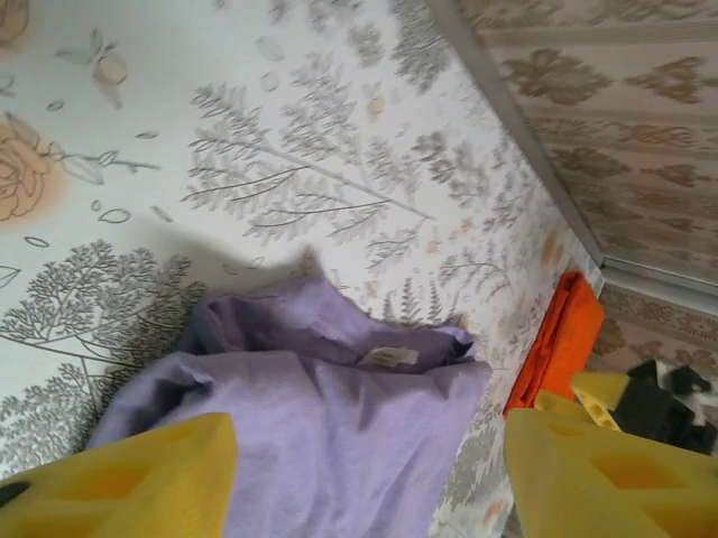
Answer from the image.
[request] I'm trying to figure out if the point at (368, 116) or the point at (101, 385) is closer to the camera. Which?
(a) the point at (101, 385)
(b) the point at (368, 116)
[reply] a
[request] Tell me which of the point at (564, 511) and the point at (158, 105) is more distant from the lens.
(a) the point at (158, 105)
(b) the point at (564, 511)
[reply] a
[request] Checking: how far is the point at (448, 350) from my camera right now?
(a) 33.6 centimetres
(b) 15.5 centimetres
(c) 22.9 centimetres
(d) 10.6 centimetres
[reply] a
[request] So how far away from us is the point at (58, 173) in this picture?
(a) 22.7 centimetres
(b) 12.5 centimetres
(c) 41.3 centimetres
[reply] b
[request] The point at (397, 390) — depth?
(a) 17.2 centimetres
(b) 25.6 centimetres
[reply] b
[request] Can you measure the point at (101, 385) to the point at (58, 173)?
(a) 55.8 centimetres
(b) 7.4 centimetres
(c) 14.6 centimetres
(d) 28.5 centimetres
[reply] b
